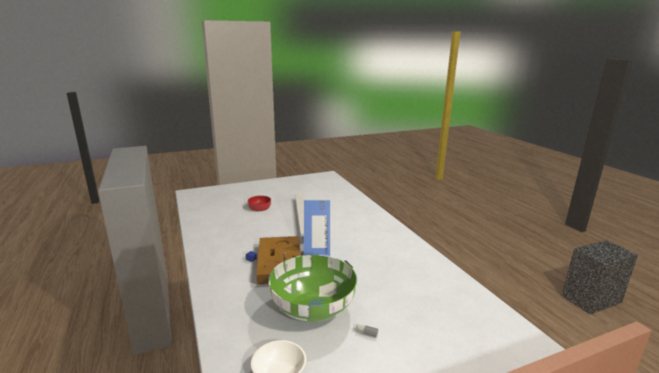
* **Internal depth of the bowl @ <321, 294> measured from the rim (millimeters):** 65
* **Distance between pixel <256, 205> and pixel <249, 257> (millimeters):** 274
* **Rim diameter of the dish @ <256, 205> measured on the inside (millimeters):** 68
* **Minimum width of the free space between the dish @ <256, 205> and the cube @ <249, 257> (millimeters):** 250
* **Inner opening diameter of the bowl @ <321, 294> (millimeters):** 162
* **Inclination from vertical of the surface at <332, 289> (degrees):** 49
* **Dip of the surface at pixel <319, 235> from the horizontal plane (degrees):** 65
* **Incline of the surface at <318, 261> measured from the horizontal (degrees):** 82
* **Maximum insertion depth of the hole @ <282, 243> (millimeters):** 5
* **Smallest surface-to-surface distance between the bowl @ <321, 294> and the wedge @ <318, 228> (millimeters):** 86
